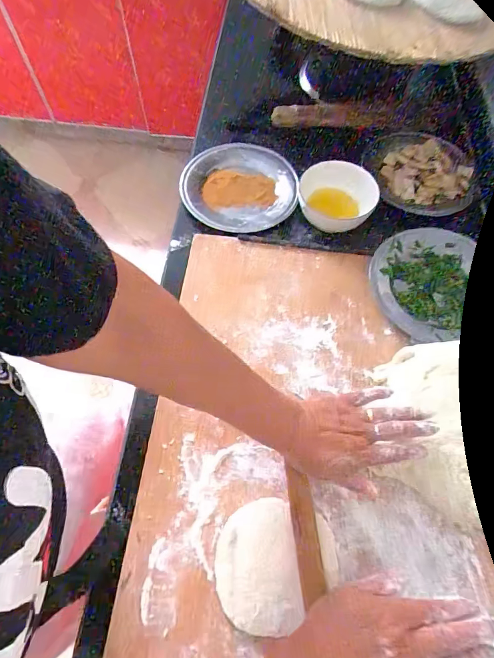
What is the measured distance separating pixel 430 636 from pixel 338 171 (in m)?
0.62

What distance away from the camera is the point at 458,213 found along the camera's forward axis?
2.164 feet

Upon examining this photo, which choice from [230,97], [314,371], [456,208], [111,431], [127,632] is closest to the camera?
[127,632]

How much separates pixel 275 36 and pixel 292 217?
314 mm

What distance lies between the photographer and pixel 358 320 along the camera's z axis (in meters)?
0.55

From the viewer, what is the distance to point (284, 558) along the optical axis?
16.56 inches

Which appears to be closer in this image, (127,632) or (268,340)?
(127,632)

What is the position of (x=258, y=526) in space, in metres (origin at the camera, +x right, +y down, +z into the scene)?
(0.013, 0.225, 0.434)

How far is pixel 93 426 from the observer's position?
687 mm

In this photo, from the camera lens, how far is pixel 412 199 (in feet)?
2.25

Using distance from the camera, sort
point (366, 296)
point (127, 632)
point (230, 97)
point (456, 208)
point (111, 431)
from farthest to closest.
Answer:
point (230, 97), point (111, 431), point (456, 208), point (366, 296), point (127, 632)

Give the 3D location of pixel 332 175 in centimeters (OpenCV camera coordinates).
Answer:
(14.6, -26.3, 65.4)

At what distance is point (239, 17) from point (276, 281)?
483mm

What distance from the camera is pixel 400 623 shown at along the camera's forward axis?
351 millimetres

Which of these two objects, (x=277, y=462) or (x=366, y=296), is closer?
(x=277, y=462)

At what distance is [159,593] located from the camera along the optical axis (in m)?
0.41

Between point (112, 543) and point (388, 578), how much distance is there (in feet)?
0.98

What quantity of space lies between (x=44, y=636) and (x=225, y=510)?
0.974ft

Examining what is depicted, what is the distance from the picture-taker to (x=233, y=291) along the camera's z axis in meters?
0.58

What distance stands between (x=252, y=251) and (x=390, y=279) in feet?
0.72

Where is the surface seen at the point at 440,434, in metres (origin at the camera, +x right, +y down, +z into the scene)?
(0.224, 0.122, 0.443)

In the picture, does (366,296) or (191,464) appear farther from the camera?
(366,296)

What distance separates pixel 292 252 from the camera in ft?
2.03
